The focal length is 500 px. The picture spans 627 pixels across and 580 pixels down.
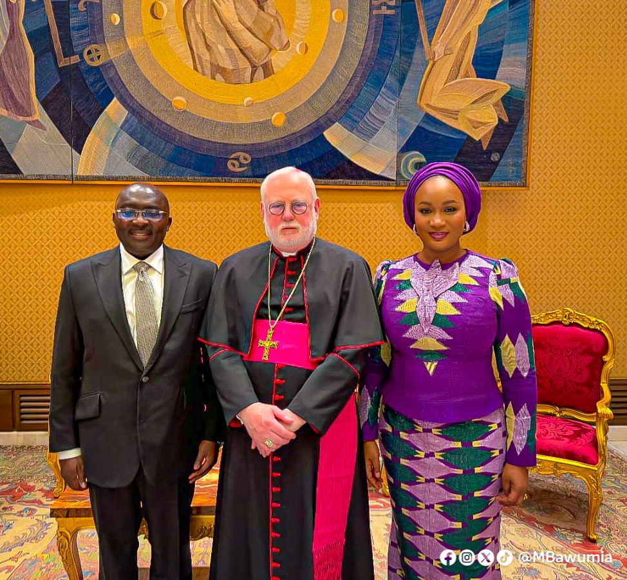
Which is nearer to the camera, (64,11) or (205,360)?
(205,360)

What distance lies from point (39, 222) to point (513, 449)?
4.15 m

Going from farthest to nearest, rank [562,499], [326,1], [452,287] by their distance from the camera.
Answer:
[326,1] > [562,499] > [452,287]

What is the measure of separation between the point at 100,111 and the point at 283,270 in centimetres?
309

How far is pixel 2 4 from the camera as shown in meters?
4.03

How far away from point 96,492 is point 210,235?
2.79 m

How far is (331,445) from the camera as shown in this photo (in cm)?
180

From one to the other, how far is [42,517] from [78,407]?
194 centimetres

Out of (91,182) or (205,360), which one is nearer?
(205,360)

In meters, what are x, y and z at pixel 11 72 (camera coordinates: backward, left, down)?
(-4.07, 2.48, -1.79)

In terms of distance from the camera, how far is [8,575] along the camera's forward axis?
264 cm

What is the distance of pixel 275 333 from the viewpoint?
1.84m

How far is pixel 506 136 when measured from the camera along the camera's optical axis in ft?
13.9

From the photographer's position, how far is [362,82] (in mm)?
4195

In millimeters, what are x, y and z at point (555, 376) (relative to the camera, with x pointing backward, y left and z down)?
(-3564, -1737, 625)

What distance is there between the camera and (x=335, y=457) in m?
1.81

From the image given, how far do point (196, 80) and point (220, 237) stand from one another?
1.32 m

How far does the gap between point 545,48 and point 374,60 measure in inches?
59.8

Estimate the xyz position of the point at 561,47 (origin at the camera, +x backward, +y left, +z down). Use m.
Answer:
(-4.32, -2.15, -2.11)

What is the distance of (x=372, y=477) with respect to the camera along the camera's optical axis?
1.94 m

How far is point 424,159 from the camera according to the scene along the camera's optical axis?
168 inches

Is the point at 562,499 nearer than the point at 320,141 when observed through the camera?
Yes

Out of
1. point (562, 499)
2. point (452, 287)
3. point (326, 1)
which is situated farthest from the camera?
point (326, 1)
